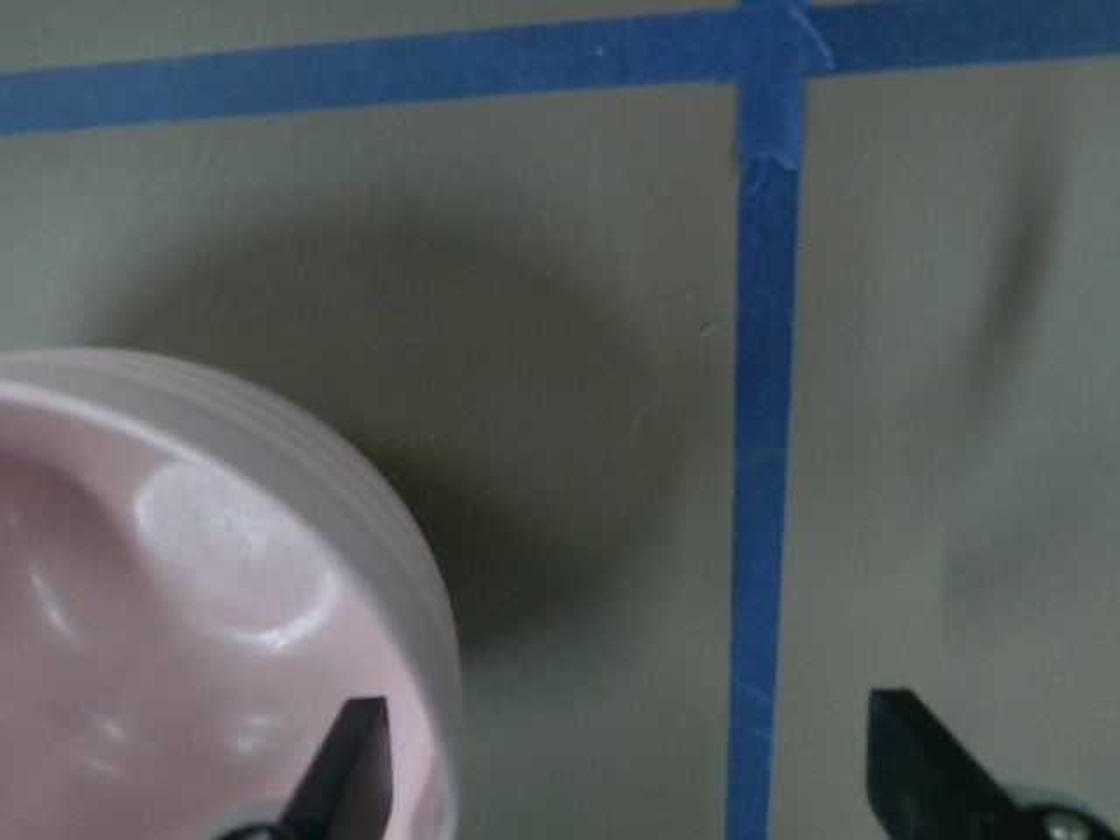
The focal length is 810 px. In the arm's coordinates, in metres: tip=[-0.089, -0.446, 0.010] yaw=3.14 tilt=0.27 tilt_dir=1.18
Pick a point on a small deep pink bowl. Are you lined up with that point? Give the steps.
Small deep pink bowl: pixel (158, 630)
Where the gripper would land: (627, 659)
Offset right in the picture ≈ -0.101 m
Offset up in the picture ≈ 0.010 m
Picture right, in the arm's axes = (cos(yaw), sin(yaw)) = (cos(3.14), sin(3.14)) = (-1.000, 0.002)
Picture up, in the arm's axes = (-sin(yaw), cos(yaw)) = (-0.002, -1.000)
Move = offset right × picture right + offset up × picture up = -0.101 × (-1.000, 0.002) + 0.010 × (-0.002, -1.000) = (0.101, -0.010) m
Target = tip + move = (-0.089, -0.446) + (0.101, -0.010) = (0.012, -0.456) m
Distance to move = √(0.101² + (-0.010)²) = 0.101 m
Lined up (within 0.02 m)? 0.101 ≥ 0.02, so no
